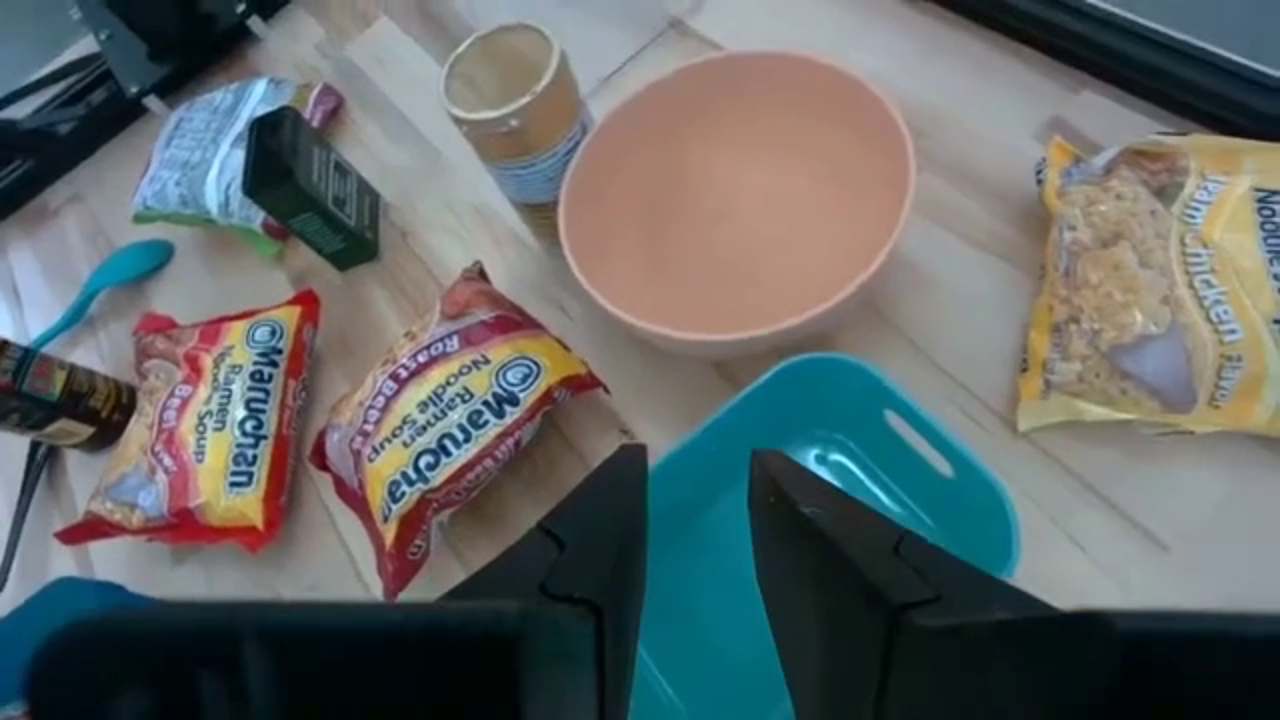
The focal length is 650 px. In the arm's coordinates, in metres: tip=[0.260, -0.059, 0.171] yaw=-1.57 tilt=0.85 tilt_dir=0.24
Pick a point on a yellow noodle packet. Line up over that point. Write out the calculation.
Yellow noodle packet: at (1151, 291)
Going straight down, the gripper lands at: (783, 599)
Offset right in the image ≈ 0.149 m
Offset up in the image ≈ 0.101 m
Image right, in the arm's axes = (cos(yaw), sin(yaw)) = (cos(-1.57), sin(-1.57)) = (0.001, -1.000)
Image up, in the arm's axes = (-sin(yaw), cos(yaw)) = (1.000, 0.001)
Move = offset right × image right + offset up × image up = 0.149 × (0.001, -1.000) + 0.101 × (1.000, 0.001) = (0.101, -0.149) m
Target = tip + move = (0.260, -0.059) + (0.101, -0.149) = (0.361, -0.208) m
Length of the move = √(0.101² + (-0.149)²) = 0.180 m
Lined up to begin with (within 0.02 m)? 0.180 ≥ 0.02, so no
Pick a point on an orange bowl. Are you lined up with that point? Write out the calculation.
Orange bowl: at (739, 199)
Going straight down, the gripper lands at: (783, 599)
Offset right in the image ≈ -0.003 m
Offset up in the image ≈ 0.195 m
Image right, in the arm's axes = (cos(yaw), sin(yaw)) = (cos(-1.57), sin(-1.57)) = (0.001, -1.000)
Image up, in the arm's axes = (-sin(yaw), cos(yaw)) = (1.000, 0.001)
Move = offset right × image right + offset up × image up = -0.003 × (0.001, -1.000) + 0.195 × (1.000, 0.001) = (0.195, 0.003) m
Target = tip + move = (0.260, -0.059) + (0.195, 0.003) = (0.455, -0.056) m
Length of the move = √(0.195² + 0.003²) = 0.195 m
Lined up (within 0.02 m)? 0.195 ≥ 0.02, so no
